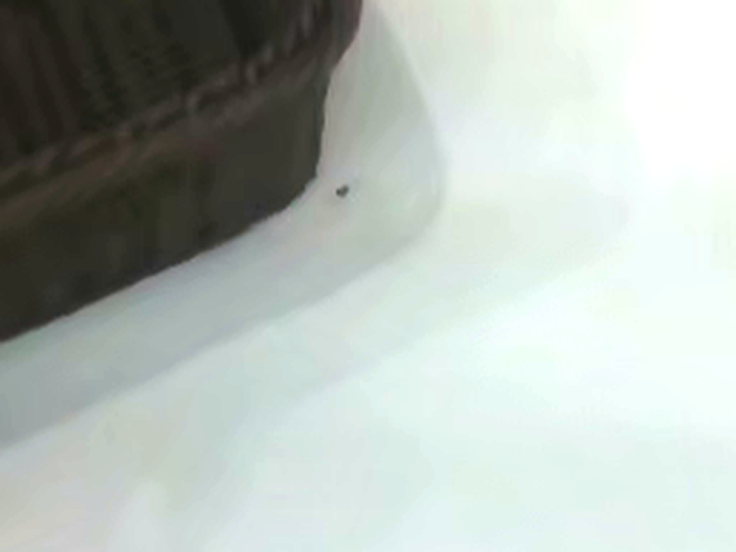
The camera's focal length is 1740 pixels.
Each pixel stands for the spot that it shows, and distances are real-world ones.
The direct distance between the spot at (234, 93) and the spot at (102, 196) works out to 0.047m.
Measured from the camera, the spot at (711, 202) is 0.519m away.
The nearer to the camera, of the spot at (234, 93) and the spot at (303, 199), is the spot at (234, 93).
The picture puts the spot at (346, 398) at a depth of 0.517m.
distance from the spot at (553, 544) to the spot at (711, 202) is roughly 0.118m
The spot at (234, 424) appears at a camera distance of 0.522m.
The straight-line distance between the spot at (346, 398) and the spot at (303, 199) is 0.075m.
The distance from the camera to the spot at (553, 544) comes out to 0.474m.
